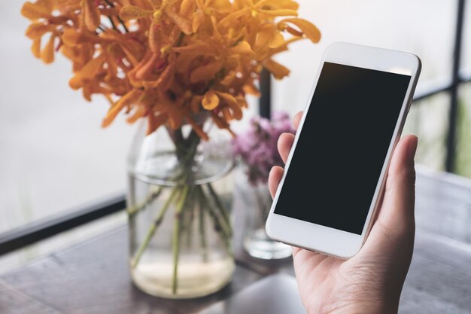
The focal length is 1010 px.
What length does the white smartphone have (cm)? about 13.4 centimetres
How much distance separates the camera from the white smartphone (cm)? about 64.2 centimetres
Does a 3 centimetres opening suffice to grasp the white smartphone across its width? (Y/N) N
